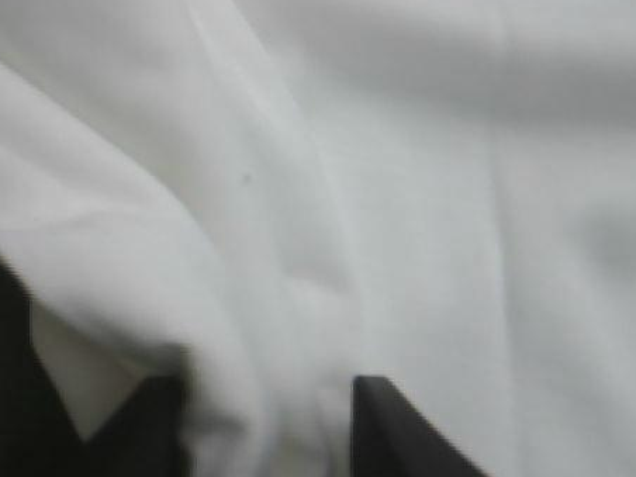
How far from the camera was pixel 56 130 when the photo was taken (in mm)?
121

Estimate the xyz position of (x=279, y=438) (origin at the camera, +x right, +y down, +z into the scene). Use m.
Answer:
(-0.007, 0.035, 0.123)

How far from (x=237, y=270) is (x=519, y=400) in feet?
0.23

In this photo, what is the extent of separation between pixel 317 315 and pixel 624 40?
98 mm

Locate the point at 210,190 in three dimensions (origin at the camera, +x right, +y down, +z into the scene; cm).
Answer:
(-2.0, -0.9, 12.8)

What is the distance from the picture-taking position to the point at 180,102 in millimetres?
127

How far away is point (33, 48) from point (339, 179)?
0.07 m

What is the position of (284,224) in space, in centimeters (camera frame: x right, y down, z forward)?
(-0.7, -0.3, 13.6)

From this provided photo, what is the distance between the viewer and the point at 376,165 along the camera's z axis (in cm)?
15.1

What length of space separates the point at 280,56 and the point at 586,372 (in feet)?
0.31

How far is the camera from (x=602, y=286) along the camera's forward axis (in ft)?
0.54

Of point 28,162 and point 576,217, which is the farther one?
point 576,217

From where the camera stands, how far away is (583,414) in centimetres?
15.9

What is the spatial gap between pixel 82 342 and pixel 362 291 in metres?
0.06

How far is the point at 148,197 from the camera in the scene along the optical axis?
4.88 inches

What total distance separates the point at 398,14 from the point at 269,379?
0.276ft

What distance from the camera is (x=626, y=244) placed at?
6.48 inches

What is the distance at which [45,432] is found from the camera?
12.8cm

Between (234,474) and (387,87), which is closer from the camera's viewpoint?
(234,474)

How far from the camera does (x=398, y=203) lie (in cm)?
15.2

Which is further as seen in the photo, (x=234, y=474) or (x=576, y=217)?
(x=576, y=217)
